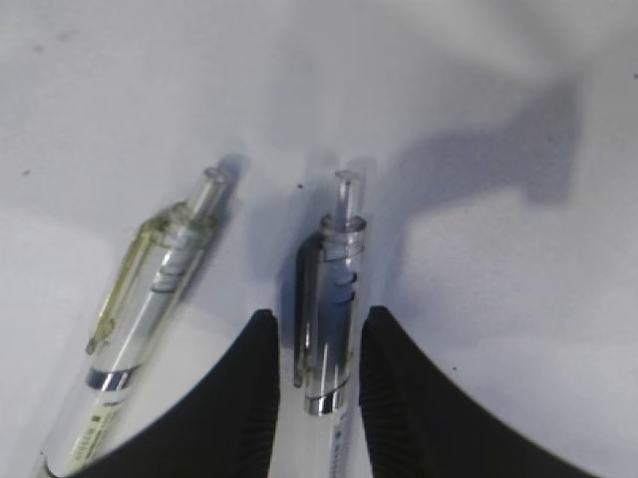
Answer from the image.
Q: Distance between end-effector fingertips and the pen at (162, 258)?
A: Around 1.6 in.
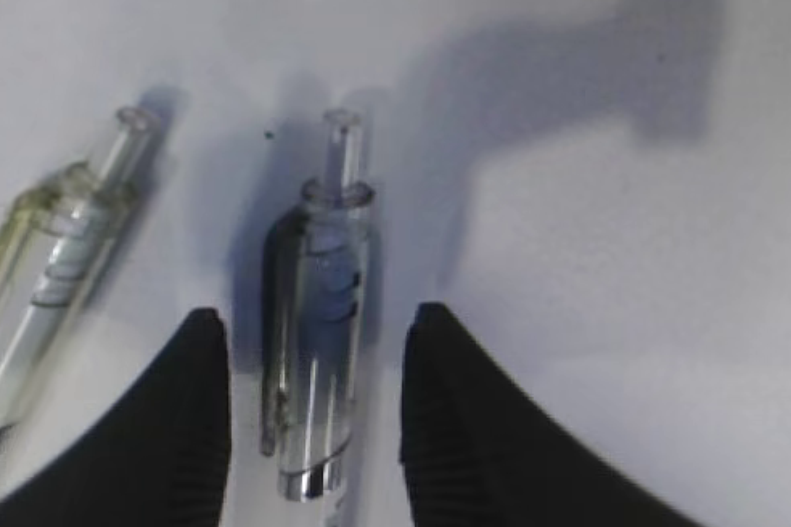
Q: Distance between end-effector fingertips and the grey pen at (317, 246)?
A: Around 0.6 in.
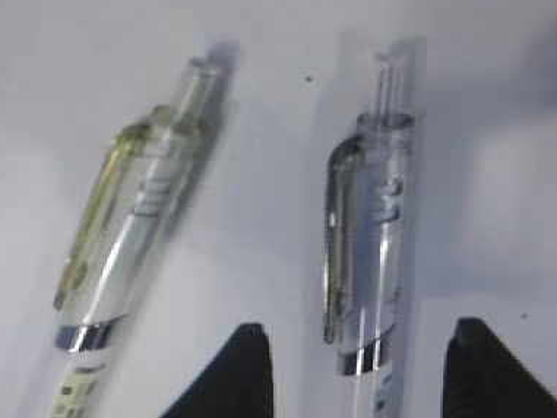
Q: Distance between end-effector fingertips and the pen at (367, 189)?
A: Around 1.1 in.
